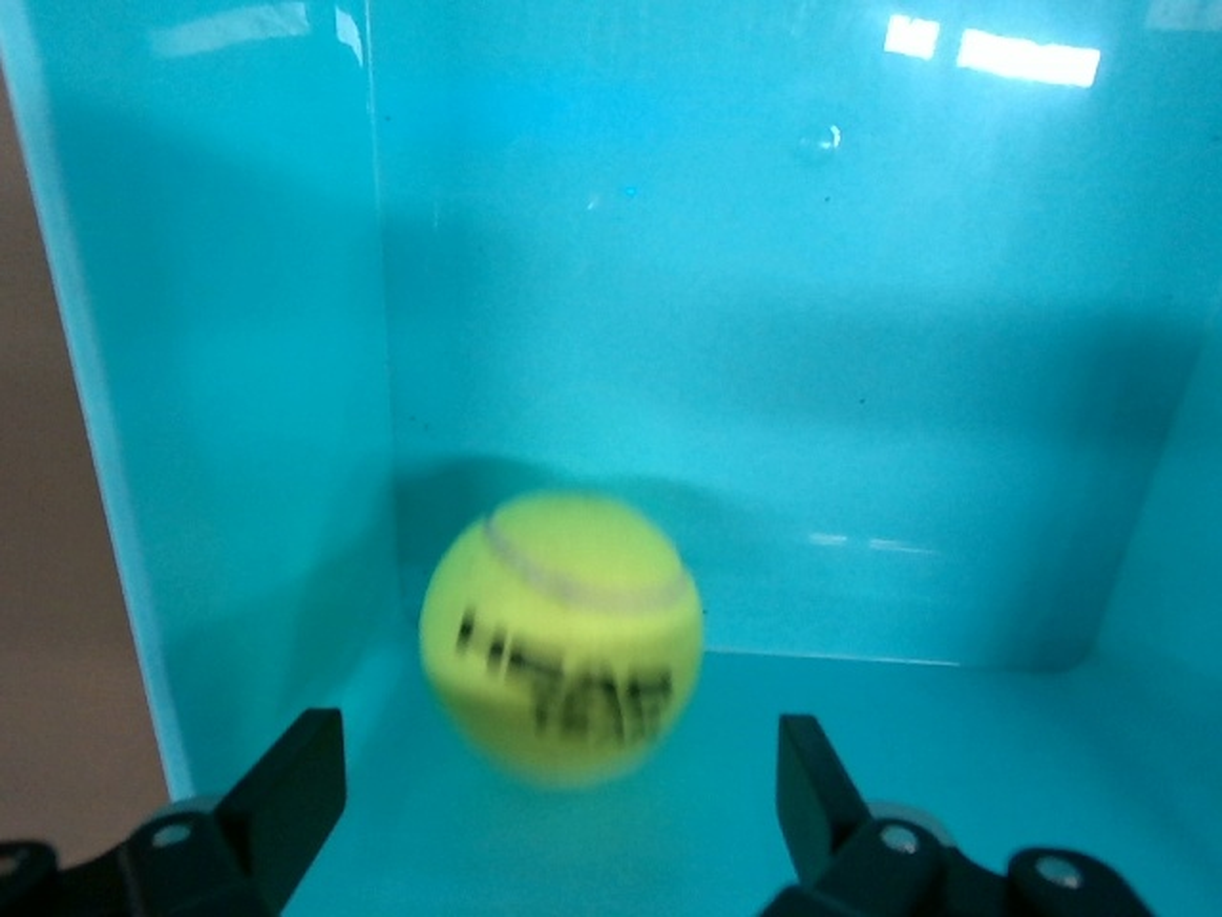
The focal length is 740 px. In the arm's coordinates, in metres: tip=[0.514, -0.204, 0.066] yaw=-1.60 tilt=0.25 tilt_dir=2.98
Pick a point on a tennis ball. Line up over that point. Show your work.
Tennis ball: at (562, 629)
Going straight down, the gripper lands at: (568, 719)
Error right in the image ~ -0.001 m
Error up in the image ~ 0.019 m
Image right, in the arm's axes = (cos(yaw), sin(yaw)) = (cos(-1.60), sin(-1.60)) = (-0.029, -1.000)
Image up, in the arm's axes = (-sin(yaw), cos(yaw)) = (1.000, -0.029)
Move = error right * image right + error up * image up = -0.001 * (-0.029, -1.000) + 0.019 * (1.000, -0.029) = (0.019, 0.000) m
Target = tip + move = (0.514, -0.204) + (0.019, 0.000) = (0.533, -0.204) m
Length of the move = sqrt(0.019**2 + 0.000**2) = 0.019 m
Lined up before the move (within 0.02 m)? 0.019 < 0.02, so yes
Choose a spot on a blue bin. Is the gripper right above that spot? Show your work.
Blue bin: at (842, 285)
Going straight down, the gripper lands at: (568, 719)
Error right in the image ~ 0.070 m
Error up in the image ~ 0.088 m
Image right, in the arm's axes = (cos(yaw), sin(yaw)) = (cos(-1.60), sin(-1.60)) = (-0.029, -1.000)
Image up, in the arm's axes = (-sin(yaw), cos(yaw)) = (1.000, -0.029)
Move = error right * image right + error up * image up = 0.070 * (-0.029, -1.000) + 0.088 * (1.000, -0.029) = (0.086, -0.073) m
Target = tip + move = (0.514, -0.204) + (0.086, -0.073) = (0.600, -0.277) m
Length of the move = sqrt(0.086**2 + (-0.073)**2) = 0.113 m
Lined up (within 0.02 m)? 0.113 >= 0.02, so no
